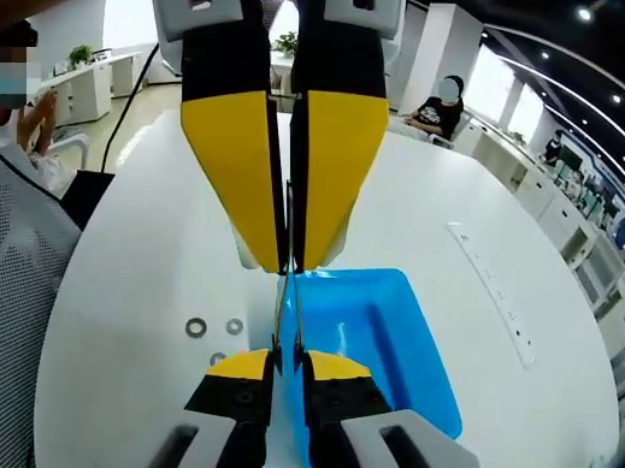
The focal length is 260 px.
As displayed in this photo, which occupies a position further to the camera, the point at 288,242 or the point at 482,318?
the point at 482,318

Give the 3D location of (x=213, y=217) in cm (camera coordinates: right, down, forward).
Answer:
(-12.3, -2.1, 30.1)

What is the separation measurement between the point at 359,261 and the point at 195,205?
222mm

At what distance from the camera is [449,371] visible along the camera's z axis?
0.717 ft

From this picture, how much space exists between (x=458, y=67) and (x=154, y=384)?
4742mm

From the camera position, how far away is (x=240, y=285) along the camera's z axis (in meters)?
0.241

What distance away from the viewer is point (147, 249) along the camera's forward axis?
0.239 meters

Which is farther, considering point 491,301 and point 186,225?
point 491,301

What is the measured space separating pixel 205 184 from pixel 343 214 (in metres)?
0.331

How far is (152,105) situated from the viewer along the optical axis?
253.0cm

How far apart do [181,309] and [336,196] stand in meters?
0.204

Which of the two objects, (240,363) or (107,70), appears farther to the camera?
(107,70)

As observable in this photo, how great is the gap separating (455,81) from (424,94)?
2056mm

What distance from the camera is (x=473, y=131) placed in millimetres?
2397

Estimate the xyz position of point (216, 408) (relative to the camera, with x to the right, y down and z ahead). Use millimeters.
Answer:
(-27, 52, 58)

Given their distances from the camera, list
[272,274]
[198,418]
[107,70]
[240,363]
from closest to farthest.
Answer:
[198,418], [240,363], [272,274], [107,70]

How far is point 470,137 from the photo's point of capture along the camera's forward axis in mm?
2464

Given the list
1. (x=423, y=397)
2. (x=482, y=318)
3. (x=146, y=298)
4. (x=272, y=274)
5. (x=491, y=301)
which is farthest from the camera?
(x=491, y=301)

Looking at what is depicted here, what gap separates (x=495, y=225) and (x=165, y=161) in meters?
0.706

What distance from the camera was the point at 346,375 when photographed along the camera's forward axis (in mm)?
81

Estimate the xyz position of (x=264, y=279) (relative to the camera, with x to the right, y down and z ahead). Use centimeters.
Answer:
(-4.9, 4.7, 25.3)

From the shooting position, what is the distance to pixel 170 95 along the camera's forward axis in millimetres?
2909

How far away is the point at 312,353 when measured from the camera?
0.097 m
